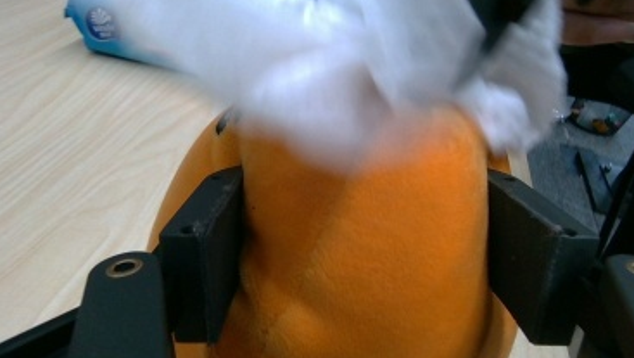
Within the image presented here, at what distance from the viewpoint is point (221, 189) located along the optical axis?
8.1 cm

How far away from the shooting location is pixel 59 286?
175mm

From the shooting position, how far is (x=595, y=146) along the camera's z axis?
1339 millimetres

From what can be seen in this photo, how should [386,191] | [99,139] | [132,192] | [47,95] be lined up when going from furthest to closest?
[47,95]
[99,139]
[132,192]
[386,191]

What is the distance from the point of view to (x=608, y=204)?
1107 millimetres

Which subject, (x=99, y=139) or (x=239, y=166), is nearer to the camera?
(x=239, y=166)

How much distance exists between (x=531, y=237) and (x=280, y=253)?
0.049 m

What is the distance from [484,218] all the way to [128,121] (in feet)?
0.828

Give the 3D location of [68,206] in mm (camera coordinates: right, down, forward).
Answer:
(-137, 15, 208)

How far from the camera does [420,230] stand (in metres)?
0.073

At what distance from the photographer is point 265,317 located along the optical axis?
0.077 m

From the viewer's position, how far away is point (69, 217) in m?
0.203

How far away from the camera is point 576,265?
0.209 feet

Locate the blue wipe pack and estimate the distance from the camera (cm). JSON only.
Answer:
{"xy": [97, 25], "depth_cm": 29.9}

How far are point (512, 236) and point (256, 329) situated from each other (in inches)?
2.19

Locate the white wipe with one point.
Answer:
(339, 56)

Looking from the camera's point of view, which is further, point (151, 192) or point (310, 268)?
point (151, 192)

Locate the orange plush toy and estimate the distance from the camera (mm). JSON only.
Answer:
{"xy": [365, 253], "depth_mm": 73}

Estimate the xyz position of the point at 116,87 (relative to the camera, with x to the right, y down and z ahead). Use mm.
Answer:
(-156, -71, 291)
